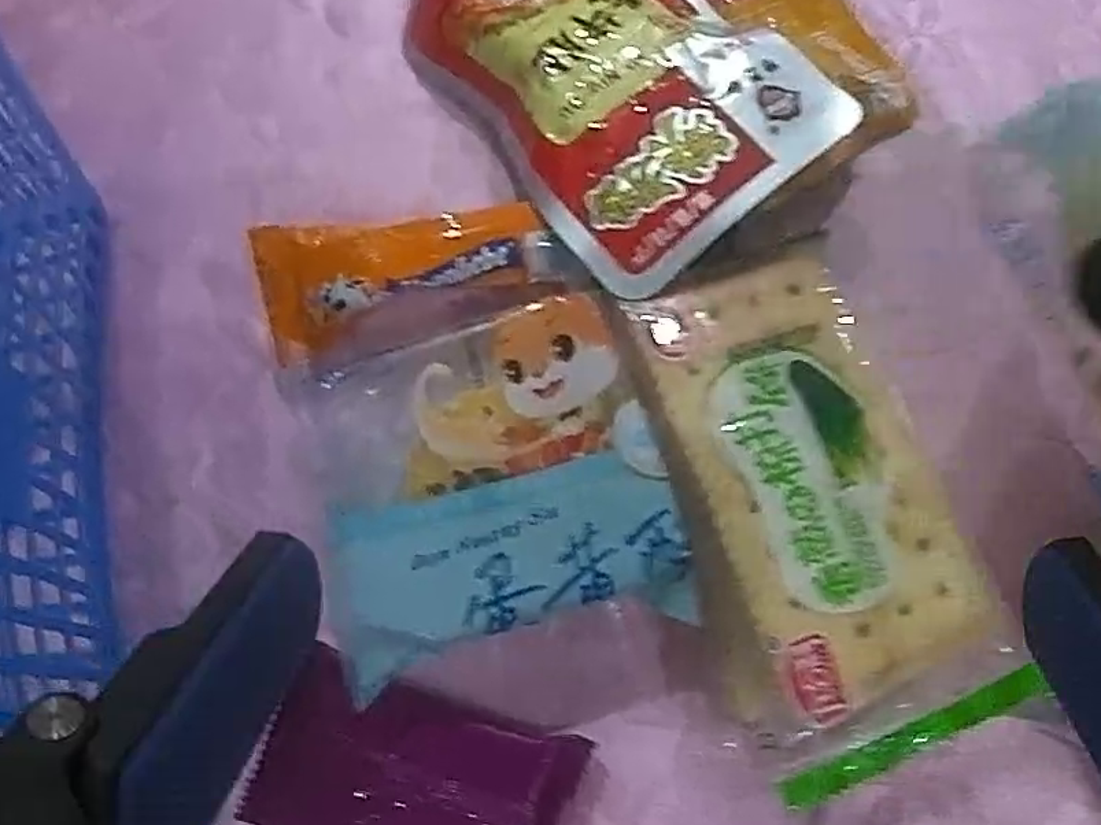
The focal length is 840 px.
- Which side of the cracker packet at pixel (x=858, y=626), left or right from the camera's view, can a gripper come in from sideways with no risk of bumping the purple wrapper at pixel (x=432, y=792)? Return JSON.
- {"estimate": "right"}
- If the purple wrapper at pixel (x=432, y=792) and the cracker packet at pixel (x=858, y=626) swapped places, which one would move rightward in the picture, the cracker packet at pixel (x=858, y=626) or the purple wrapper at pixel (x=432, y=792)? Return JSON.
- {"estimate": "the purple wrapper"}
